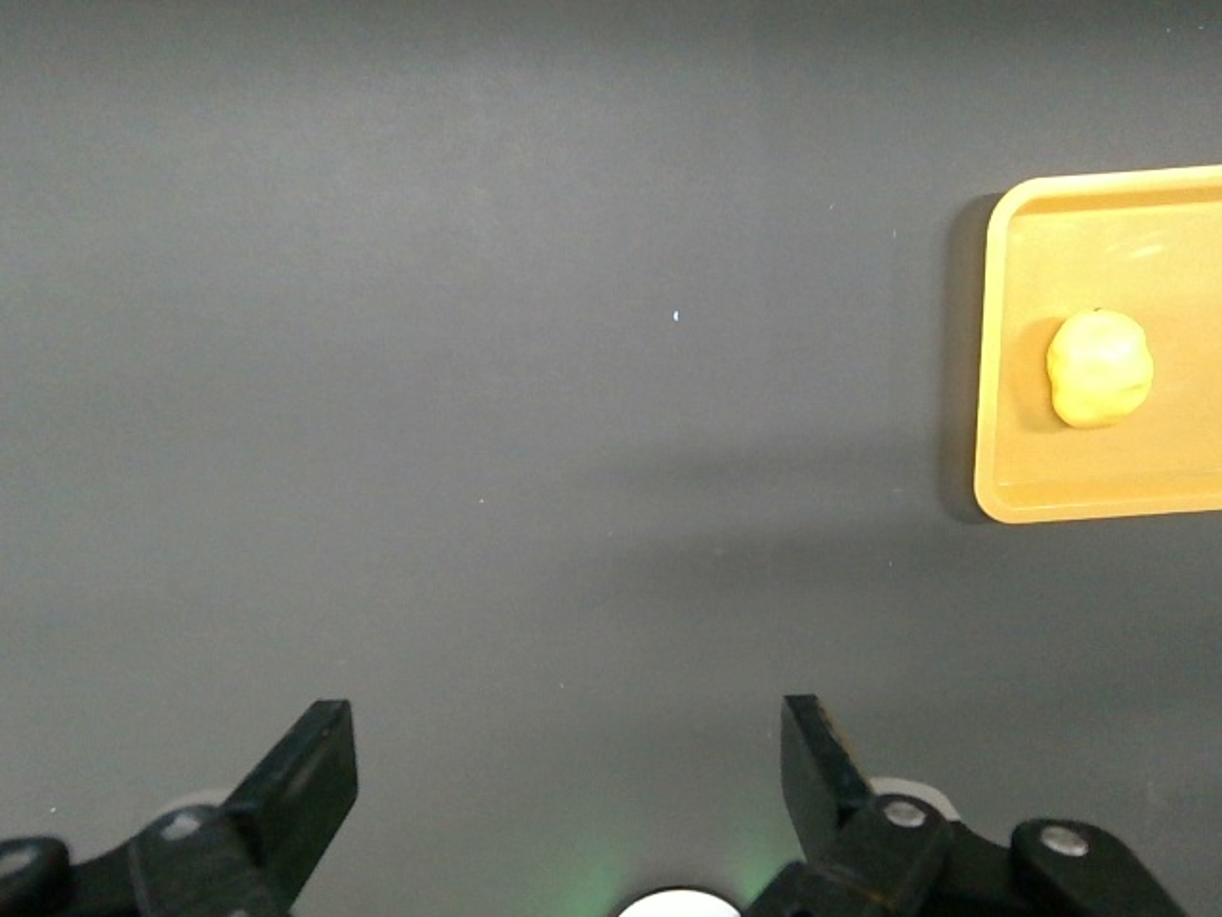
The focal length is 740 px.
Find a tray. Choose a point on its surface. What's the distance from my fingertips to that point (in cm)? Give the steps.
Where the fingertips would meet: pixel (570, 746), depth ≈ 16.4 cm
Tray: pixel (1127, 243), depth ≈ 56.6 cm
Ahead = object depth − fingertip depth = 56.6 − 16.4 = 40.2 cm
Right of the fingertips ≈ 40.4 cm
Down from the fingertips ≈ -23.4 cm
Straight-line distance = √(ahead² + right² + down²) = √(40.2² + 40.4² + (-23.4)²) = 61.6 cm
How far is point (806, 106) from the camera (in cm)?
54.4
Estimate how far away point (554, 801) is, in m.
0.696
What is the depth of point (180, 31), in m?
0.529
